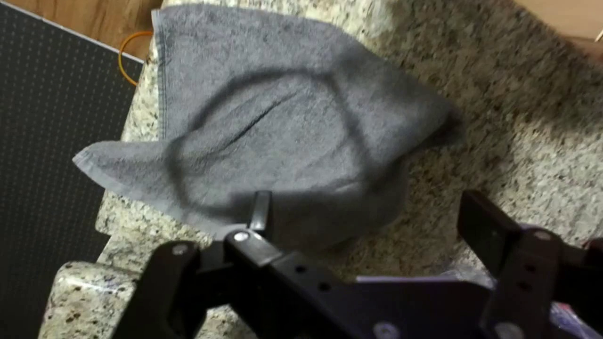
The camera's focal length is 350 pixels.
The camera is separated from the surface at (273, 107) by 422 millimeters.
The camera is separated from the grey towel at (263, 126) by 426 millimeters.
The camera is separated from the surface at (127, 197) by 451 millimeters.
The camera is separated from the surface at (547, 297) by 81 millimeters.
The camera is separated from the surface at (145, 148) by 423 millimeters.
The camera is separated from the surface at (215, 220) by 484 millimeters.
